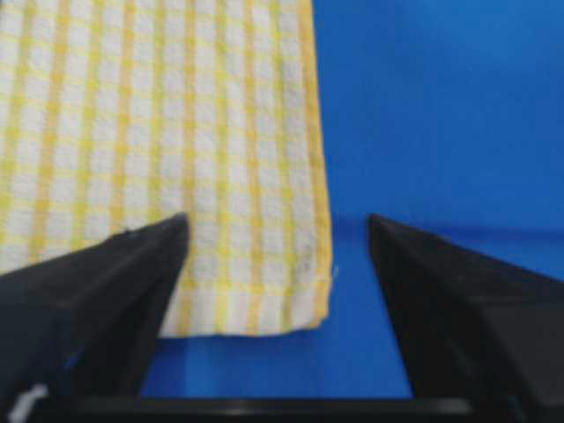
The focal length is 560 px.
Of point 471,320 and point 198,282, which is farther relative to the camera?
point 198,282

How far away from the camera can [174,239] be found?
0.149 metres

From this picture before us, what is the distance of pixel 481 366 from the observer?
94mm

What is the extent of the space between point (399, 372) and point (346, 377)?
2.2cm

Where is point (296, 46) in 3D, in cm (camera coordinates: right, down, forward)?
(1.1, -7.1, 24.6)

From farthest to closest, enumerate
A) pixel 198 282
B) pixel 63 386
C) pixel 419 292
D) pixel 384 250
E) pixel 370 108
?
pixel 370 108 > pixel 198 282 > pixel 384 250 > pixel 419 292 > pixel 63 386

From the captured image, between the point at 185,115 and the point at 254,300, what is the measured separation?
8.0 cm

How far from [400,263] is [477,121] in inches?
6.32

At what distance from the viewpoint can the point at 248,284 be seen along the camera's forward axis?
0.689 ft

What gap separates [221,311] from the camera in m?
0.204

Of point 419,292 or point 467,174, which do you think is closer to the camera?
point 419,292

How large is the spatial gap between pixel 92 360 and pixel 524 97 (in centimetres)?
24.6

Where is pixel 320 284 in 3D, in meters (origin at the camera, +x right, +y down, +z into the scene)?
(0.018, 0.029, 0.215)

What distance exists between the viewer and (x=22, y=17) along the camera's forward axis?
221 mm

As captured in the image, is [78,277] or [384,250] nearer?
[78,277]

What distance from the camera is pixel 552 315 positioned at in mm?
91

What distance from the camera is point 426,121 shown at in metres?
0.263

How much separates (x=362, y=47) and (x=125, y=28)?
0.110m

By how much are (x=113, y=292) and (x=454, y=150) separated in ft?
0.647

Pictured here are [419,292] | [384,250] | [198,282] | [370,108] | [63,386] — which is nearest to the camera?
[63,386]

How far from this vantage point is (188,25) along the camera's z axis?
0.240 m

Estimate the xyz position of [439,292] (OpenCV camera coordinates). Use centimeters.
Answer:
(3.3, 1.7, 11.1)

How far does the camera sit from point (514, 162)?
0.266 metres
